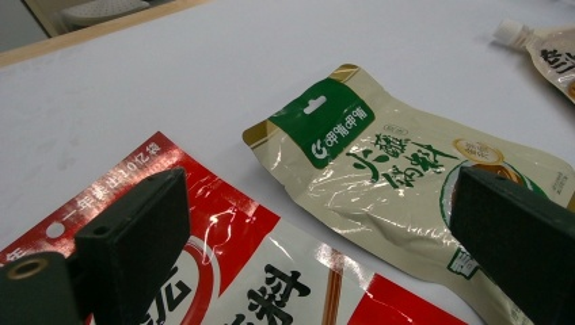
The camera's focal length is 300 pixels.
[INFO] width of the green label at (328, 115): 48 millimetres
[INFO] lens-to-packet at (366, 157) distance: 191 millimetres
